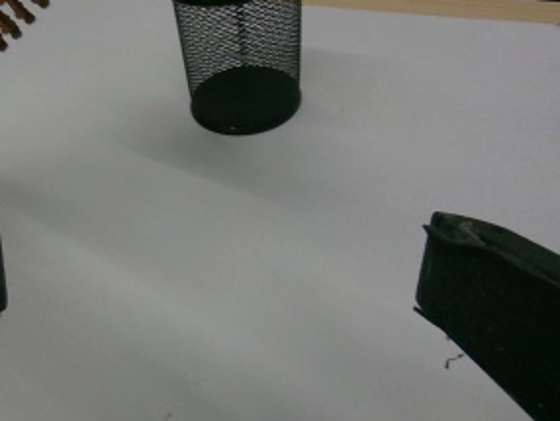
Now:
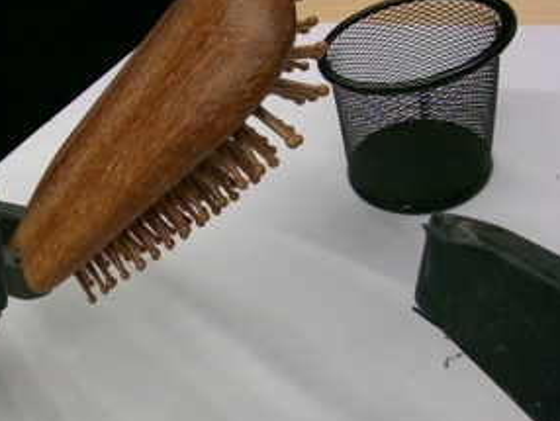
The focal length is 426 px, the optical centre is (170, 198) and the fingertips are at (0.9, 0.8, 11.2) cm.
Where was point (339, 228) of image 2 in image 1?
[178, 146]
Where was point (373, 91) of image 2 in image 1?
[201, 2]
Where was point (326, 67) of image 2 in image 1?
out of view
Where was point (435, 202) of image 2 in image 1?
[256, 124]
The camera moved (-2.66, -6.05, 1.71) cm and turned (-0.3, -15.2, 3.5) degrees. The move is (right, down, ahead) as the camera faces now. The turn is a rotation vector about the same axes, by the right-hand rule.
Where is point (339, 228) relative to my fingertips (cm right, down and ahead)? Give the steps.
Same point in image 1: (178, 146)
Lens distortion: small
Corrected for the turn = (178, 146) rotated by (0.3, 15.2, -3.5) degrees = (291, 138)
Shift in y = 138 − 228 = -90 px
Pixels from centre = 138 − 198 = -60 px
Depth = (focal length × move down − pixels from centre × move ahead) ÷ shift = (426 × (-6.05) − (-60) × 1.71) ÷ (-90) = (-2577.3 − (-102.6)) ÷ (-90) = -2474.7 ÷ (-90) = 27.5 cm
Right of the camera = (x − centre x) × depth ÷ focal length = (339 − 170) × 27.5 ÷ 426 = 10.9 cm
Down from the camera = (y − centre y) × depth ÷ focal length = (228 − 198) × 27.5 ÷ 426 = 1.9 cm
From the fingertips = (right, down, depth) − fingertips = (10.9, 1.9, 27.5) − (0.9, 0.8, 11.2) = (10.0, 1.1, 16.3) cm
Between the fingers? no
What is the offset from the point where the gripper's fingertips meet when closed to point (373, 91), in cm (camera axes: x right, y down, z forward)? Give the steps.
Same point in image 1: (201, 2)
Lens distortion: small
Corrected for the turn = (201, 2) rotated by (0.3, 15.2, -3.5) degrees = (307, -16)
Shift in y = -16 − 91 = -107 px
Pixels from centre = -16 − 198 = -214 px
Depth = (focal length × move down − pixels from centre × move ahead) ÷ shift = (426 × (-6.05) − (-214) × 1.71) ÷ (-107) = (-2577.3 − (-365.94)) ÷ (-107) = -2211.36 ÷ (-107) = 20.7 cm
Right of the camera = (x − centre x) × depth ÷ focal length = (373 − 170) × 20.7 ÷ 426 = 9.9 cm
Down from the camera = (y − centre y) × depth ÷ focal length = (91 − 198) × 20.7 ÷ 426 = -5.2 cm
From the fingertips = (right, down, depth) − fingertips = (9.9, -5.2, 20.7) − (0.9, 0.8, 11.2) = (9.0, -6.0, 9.5) cm
Between the fingers? no
